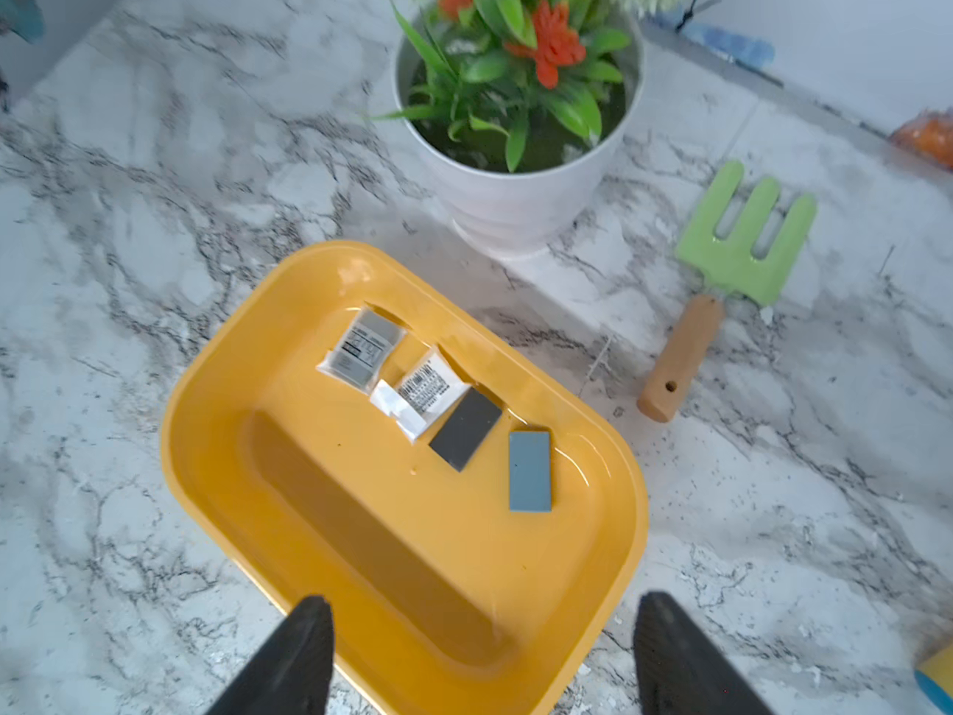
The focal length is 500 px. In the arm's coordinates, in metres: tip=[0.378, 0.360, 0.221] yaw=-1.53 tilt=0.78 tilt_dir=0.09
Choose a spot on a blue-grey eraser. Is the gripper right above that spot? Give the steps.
Blue-grey eraser: at (528, 443)
Going straight down, the gripper lands at: (491, 554)
Gap right in the picture ~ 0.023 m
Gap up in the picture ~ 0.059 m
Picture right, in the arm's axes = (cos(yaw), sin(yaw)) = (cos(-1.53), sin(-1.53)) = (0.041, -0.999)
Picture up, in the arm's axes = (-sin(yaw), cos(yaw)) = (0.999, 0.041)
Move = gap right * picture right + gap up * picture up = 0.023 * (0.041, -0.999) + 0.059 * (0.999, 0.041) = (0.060, -0.021) m
Target = tip + move = (0.378, 0.360) + (0.060, -0.021) = (0.438, 0.339) m
Distance to move = sqrt(0.060**2 + (-0.021)**2) = 0.064 m
Lined up (within 0.02 m)? 0.064 >= 0.02, so no
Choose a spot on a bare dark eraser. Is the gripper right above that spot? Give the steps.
Bare dark eraser: at (469, 425)
Going straight down, the gripper lands at: (491, 554)
Gap right in the picture ~ -0.013 m
Gap up in the picture ~ 0.071 m
Picture right, in the arm's axes = (cos(yaw), sin(yaw)) = (cos(-1.53), sin(-1.53)) = (0.041, -0.999)
Picture up, in the arm's axes = (-sin(yaw), cos(yaw)) = (0.999, 0.041)
Move = gap right * picture right + gap up * picture up = -0.013 * (0.041, -0.999) + 0.071 * (0.999, 0.041) = (0.070, 0.016) m
Target = tip + move = (0.378, 0.360) + (0.070, 0.016) = (0.448, 0.376) m
Distance to move = sqrt(0.070**2 + 0.016**2) = 0.072 m
Lined up (within 0.02 m)? 0.072 >= 0.02, so no
